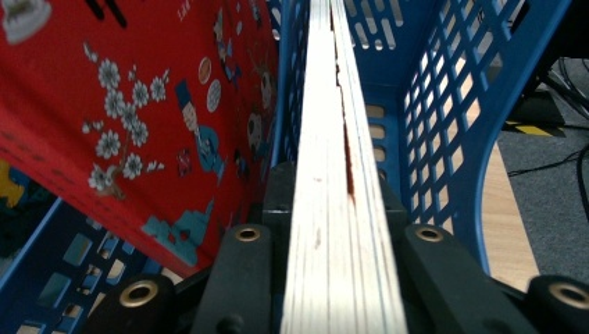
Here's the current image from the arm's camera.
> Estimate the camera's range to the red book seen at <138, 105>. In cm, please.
Maybe 8.5 cm.
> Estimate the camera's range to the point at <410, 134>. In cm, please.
Maybe 22.2 cm.
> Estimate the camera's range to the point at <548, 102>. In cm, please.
Maybe 111.6 cm.
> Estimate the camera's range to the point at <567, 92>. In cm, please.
Maybe 112.5 cm.
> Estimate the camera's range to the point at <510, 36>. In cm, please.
Maybe 11.2 cm.
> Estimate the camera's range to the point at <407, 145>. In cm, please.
Maybe 22.1 cm.
